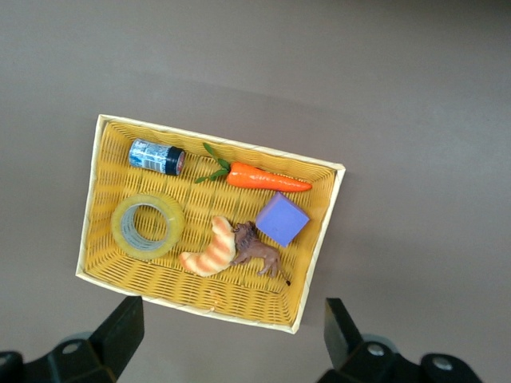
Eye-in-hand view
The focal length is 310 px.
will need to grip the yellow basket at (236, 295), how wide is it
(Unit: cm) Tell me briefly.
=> Edge to edge, the yellow basket at (236, 295) spans 38.6cm.
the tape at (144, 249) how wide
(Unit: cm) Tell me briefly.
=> To grasp the tape at (144, 249), the gripper must open about 11.6cm.
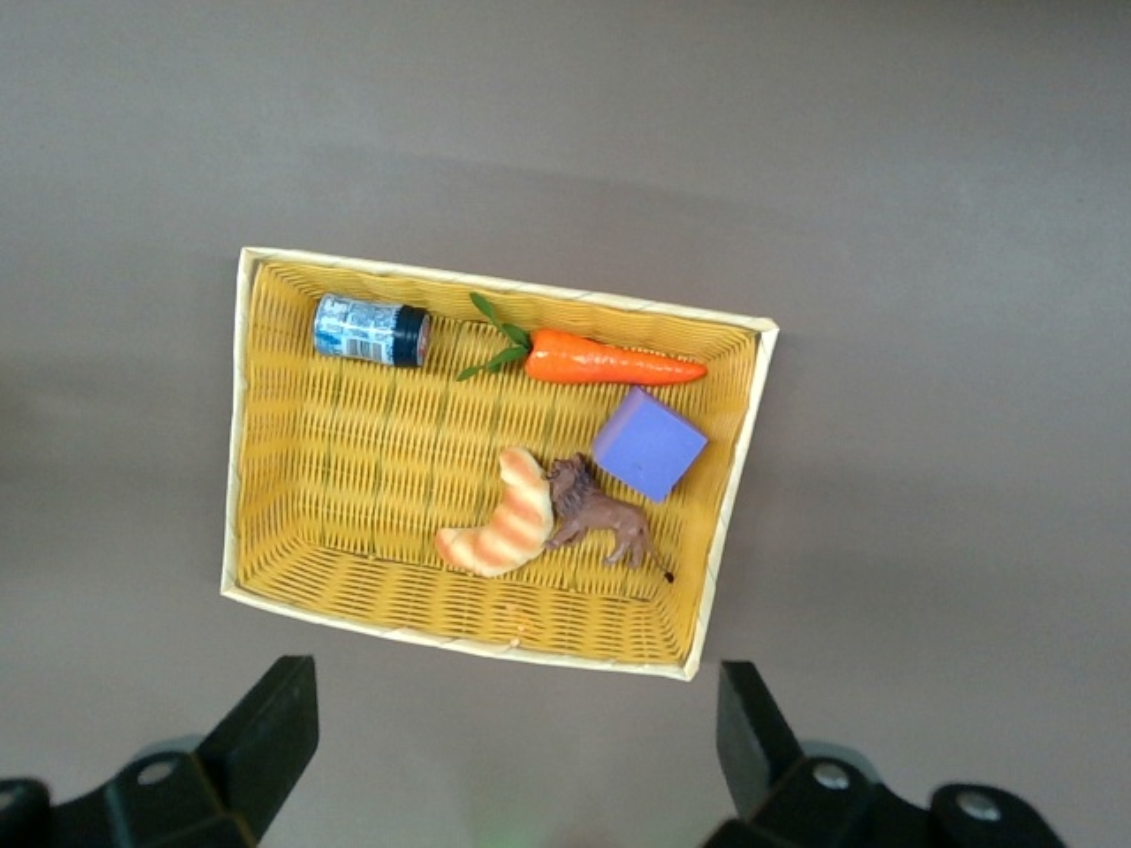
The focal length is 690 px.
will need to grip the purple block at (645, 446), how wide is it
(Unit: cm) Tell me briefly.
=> Edge to edge, the purple block at (645, 446) spans 6.9cm.
